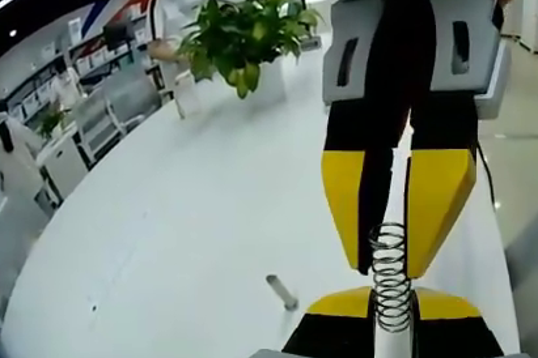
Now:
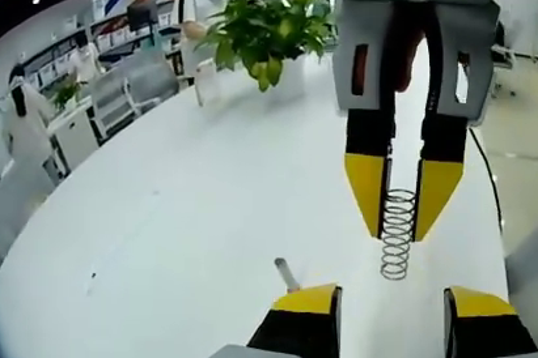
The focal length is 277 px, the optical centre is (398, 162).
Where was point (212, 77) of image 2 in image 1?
[191, 89]
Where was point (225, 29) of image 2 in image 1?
[199, 39]
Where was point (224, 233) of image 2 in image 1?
[216, 250]
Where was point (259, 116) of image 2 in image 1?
[241, 124]
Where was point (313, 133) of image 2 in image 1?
[296, 136]
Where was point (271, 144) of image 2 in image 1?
[255, 151]
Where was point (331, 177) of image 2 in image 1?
[318, 179]
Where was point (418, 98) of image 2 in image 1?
hidden
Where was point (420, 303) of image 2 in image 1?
hidden
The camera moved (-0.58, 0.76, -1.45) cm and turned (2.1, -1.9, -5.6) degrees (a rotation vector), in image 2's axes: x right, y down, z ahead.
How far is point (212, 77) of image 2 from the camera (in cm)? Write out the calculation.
Same point in image 1: (191, 89)
Lens distortion: too large to triangulate
Depth by eye: about 71.6 cm
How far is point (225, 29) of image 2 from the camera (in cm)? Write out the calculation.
Same point in image 1: (199, 39)
Lens distortion: too large to triangulate
Depth by eye: about 51.8 cm
